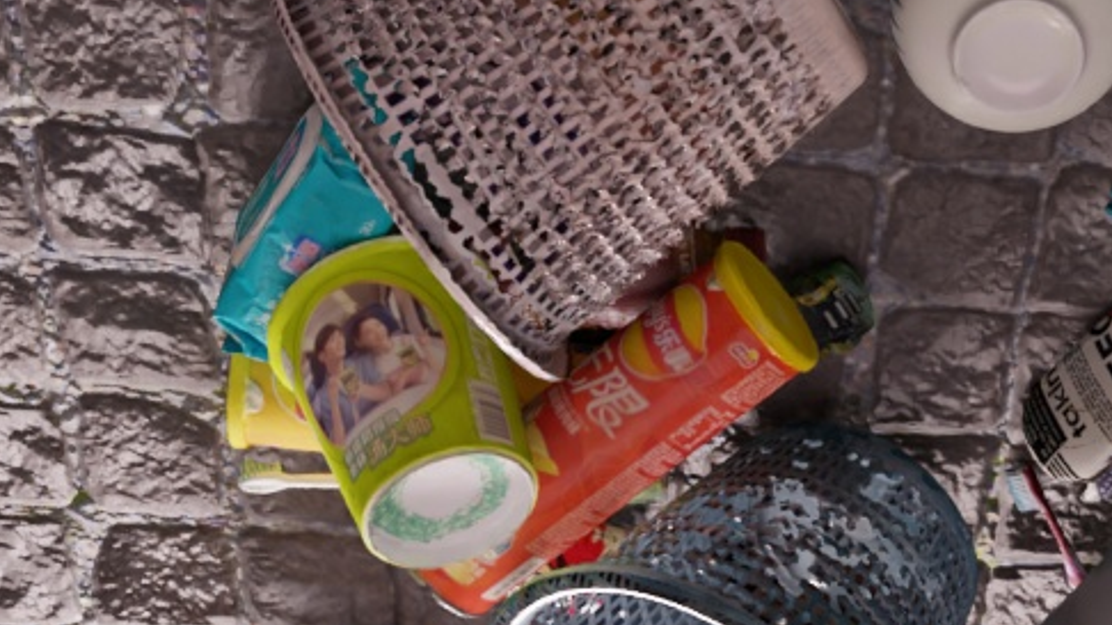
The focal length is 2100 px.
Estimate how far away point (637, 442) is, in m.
0.966
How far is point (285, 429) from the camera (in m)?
1.033
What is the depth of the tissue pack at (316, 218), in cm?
99.4
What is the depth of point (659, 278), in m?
1.006
